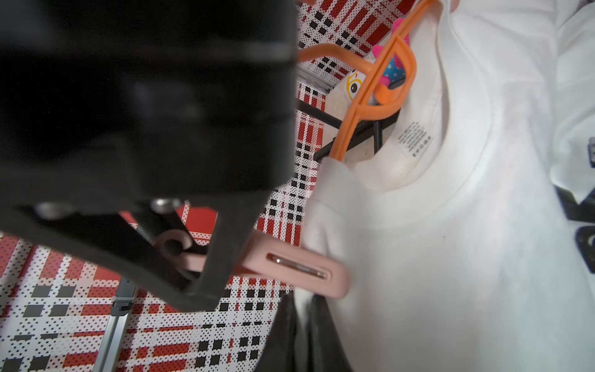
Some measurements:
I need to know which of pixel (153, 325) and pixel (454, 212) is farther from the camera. pixel (153, 325)
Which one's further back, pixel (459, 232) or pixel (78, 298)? pixel (78, 298)
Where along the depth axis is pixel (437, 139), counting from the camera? 0.125 metres
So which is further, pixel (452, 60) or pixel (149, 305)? pixel (149, 305)
